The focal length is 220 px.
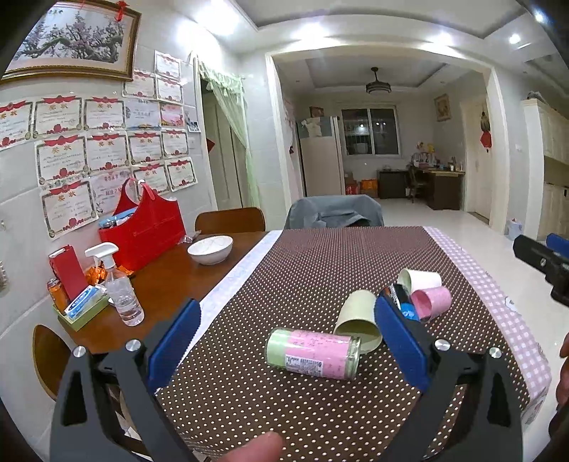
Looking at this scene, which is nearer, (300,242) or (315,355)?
(315,355)

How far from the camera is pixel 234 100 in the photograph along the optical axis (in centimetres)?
194.0

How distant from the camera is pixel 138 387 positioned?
0.145 feet

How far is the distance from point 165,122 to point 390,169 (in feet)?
15.099

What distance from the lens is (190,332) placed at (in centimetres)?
9.4

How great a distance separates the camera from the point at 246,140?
7.537 feet

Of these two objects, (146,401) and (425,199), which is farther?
(425,199)

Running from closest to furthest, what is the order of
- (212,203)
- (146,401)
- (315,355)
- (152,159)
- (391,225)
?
(146,401)
(315,355)
(152,159)
(212,203)
(391,225)

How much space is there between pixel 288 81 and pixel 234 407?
4312 millimetres

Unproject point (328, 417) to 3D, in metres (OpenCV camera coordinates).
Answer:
(0.055, 0.233, 0.208)

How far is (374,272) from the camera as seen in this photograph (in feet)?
1.766

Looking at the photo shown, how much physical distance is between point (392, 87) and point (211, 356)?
17.552 feet

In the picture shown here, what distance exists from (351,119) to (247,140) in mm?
3188

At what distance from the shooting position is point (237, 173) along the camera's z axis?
2429 mm

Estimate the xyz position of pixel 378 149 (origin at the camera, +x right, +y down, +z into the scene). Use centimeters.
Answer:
(210.8, -202.8, 439.1)

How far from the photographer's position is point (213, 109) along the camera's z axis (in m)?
2.109

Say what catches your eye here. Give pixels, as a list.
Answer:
- pale green cup (359, 319)
- wall certificates (64, 149)

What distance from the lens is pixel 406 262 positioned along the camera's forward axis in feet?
1.802
